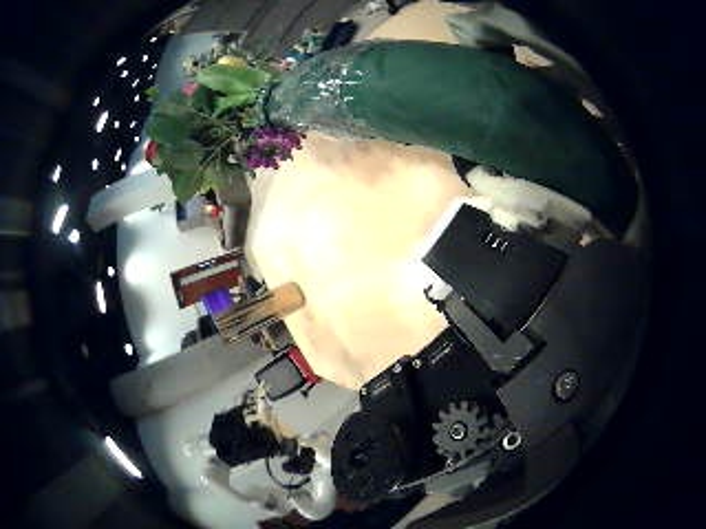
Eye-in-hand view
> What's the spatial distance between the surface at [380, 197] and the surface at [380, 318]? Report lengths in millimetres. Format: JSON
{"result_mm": 249}
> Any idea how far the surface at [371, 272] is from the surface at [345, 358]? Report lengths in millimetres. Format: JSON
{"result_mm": 348}
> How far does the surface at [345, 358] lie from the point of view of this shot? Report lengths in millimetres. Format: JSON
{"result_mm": 505}
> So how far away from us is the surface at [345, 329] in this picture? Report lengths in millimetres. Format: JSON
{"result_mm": 457}
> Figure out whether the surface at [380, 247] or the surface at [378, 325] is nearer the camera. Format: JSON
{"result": "surface at [380, 247]"}
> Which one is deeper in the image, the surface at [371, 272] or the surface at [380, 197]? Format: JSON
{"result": "surface at [371, 272]"}
